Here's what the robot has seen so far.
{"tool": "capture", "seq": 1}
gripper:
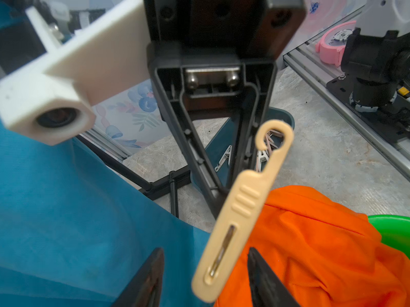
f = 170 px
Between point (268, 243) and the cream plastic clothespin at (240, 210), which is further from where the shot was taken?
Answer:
Point (268, 243), by depth.
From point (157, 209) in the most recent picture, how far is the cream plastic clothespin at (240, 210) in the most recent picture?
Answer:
My estimate is 23.2 cm.
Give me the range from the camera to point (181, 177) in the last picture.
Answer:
Maybe 48.0 cm.
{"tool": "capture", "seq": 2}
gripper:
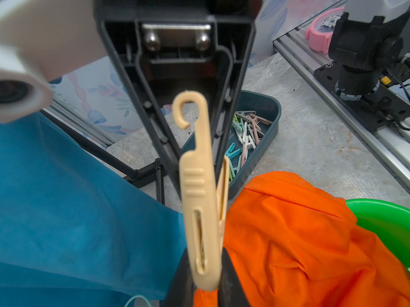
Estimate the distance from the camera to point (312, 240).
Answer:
Looks like 19.3 cm.
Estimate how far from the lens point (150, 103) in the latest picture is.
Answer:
Looks like 7.0 cm.
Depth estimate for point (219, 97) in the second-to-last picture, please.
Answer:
About 9.3 cm from the camera.
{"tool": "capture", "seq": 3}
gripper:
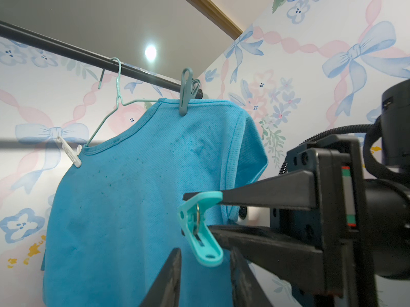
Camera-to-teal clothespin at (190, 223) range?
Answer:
Around 9.9 cm.
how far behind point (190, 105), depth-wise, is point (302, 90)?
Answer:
29.7 cm farther.
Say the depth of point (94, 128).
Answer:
It's roughly 51.8 cm from the lens.
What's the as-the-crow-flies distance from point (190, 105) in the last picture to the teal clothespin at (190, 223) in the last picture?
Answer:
Looks like 17.2 cm.
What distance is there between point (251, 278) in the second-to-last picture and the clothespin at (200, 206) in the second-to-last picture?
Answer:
Approximately 19.5 cm.
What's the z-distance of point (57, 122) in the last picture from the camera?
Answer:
Estimated at 45.8 cm.
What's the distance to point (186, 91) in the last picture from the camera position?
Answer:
I'd say 24.1 cm.
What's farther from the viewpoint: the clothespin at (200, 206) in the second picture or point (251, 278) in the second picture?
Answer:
Point (251, 278) in the second picture is further.
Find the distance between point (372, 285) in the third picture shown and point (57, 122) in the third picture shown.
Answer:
About 61.8 cm.
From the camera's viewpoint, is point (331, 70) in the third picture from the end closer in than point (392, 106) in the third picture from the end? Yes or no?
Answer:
no
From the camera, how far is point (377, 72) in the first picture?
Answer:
That's 27.3 cm.
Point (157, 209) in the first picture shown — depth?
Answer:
27.3 cm.
